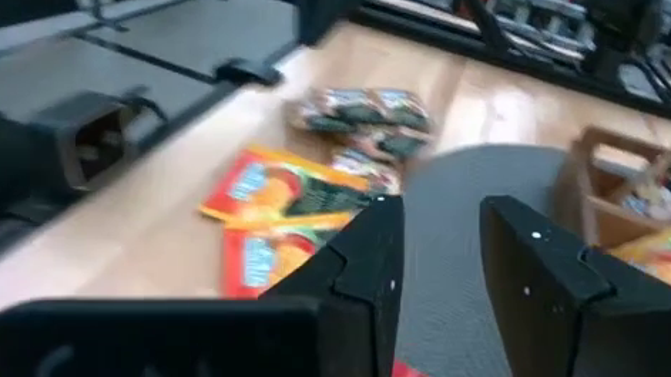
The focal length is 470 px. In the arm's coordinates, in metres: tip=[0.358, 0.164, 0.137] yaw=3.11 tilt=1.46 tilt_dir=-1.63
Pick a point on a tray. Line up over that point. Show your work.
Tray: at (611, 222)
Spot straight below the gripper: below the picture
Gap right in the picture ~ 0.152 m
Gap up in the picture ~ 0.153 m
Picture right, in the arm's axes = (cos(yaw), sin(yaw)) = (cos(3.11), sin(3.11)) = (-1.000, 0.032)
Picture up, in the arm's axes = (-sin(yaw), cos(yaw)) = (-0.032, -1.000)
Move = gap right * picture right + gap up * picture up = 0.152 * (-1.000, 0.032) + 0.153 * (-0.032, -1.000) = (-0.157, -0.148) m
Goal = tip + move = (0.358, 0.164) + (-0.157, -0.148) = (0.201, 0.016) m
Length of the move = sqrt((-0.157)**2 + (-0.148)**2) = 0.216 m
Lined up before the move (within 0.02 m)? 0.216 >= 0.02, so no
